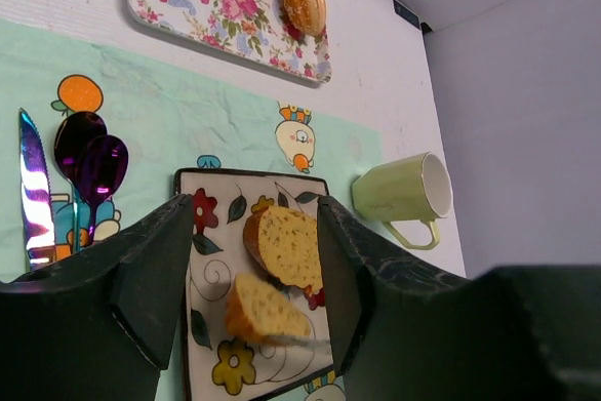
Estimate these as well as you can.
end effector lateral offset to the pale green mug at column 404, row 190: 6.6 in right.
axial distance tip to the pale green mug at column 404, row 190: 7.8 in.
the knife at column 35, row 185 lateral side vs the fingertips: Left.
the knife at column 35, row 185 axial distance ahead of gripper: 3.4 in.
